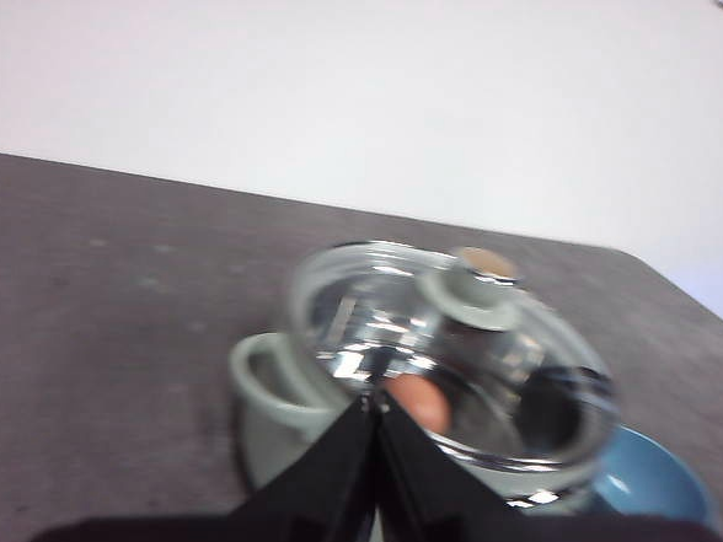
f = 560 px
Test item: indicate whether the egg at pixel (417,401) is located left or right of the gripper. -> The egg at pixel (417,401)? right.
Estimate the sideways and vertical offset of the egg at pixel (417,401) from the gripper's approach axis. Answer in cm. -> You'd move 3.2 centimeters to the right and 14.9 centimeters down.
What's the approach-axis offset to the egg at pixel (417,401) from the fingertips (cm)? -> 24.9 centimeters ahead.
